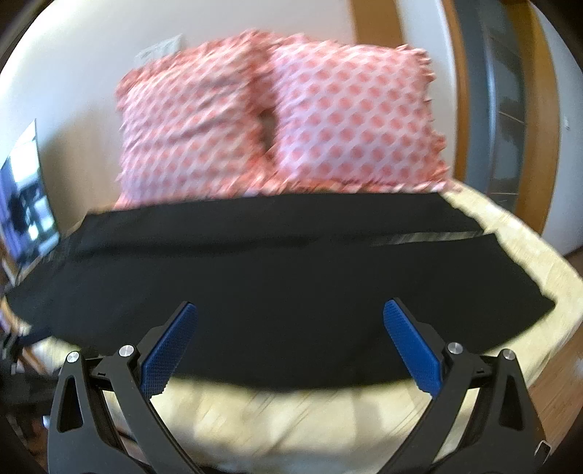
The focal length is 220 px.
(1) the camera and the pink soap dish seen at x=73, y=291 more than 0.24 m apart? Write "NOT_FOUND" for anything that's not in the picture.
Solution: NOT_FOUND
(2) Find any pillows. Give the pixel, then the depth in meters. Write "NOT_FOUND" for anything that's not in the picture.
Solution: x=284, y=130, 0.482 m
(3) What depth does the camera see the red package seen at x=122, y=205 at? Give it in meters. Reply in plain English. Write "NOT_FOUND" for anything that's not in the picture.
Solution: NOT_FOUND
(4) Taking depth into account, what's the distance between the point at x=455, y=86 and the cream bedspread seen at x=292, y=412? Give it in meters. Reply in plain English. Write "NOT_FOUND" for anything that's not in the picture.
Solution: The 3D distance between the point at x=455, y=86 and the cream bedspread seen at x=292, y=412 comes to 0.896 m.
